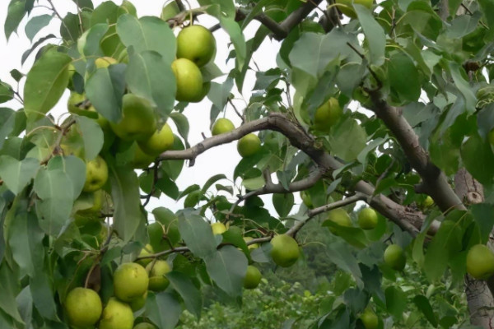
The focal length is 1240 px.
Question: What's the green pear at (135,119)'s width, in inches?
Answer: Somewhere near 2.4 in.

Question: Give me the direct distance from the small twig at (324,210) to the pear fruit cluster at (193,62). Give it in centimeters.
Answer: roughly 90.4 cm

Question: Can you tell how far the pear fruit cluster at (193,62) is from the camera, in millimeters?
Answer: I'd say 1790 mm.

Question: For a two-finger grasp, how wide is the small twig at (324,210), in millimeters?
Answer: Around 13 mm, I'd say.

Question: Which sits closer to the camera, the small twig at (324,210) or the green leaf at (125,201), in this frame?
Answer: Looks like the green leaf.

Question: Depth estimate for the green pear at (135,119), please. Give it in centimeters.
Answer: The green pear at (135,119) sits about 167.0 cm away.

